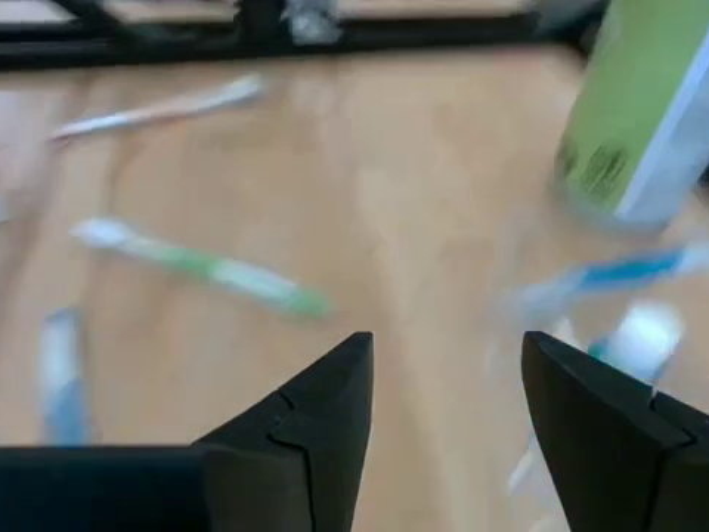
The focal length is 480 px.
Is the spot at pixel <129, 463> or is the spot at pixel <281, 232> the farther one from the camera?
(1) the spot at pixel <129, 463>
(2) the spot at pixel <281, 232>
=> 2
Find the depth of the spot at pixel <584, 37>.
(1) 889 mm
(2) 347 mm
(3) 556 mm
=> 3
what depth is the spot at pixel <349, 98> at
(1) 103 mm
(2) 223 mm
(3) 485 mm
(4) 1053 mm
=> 3
Please tell me the depth of the spot at pixel <616, 479> as seen from the camera.
(1) 43 mm
(2) 29 mm
(3) 65 mm
(4) 19 mm
=> 3
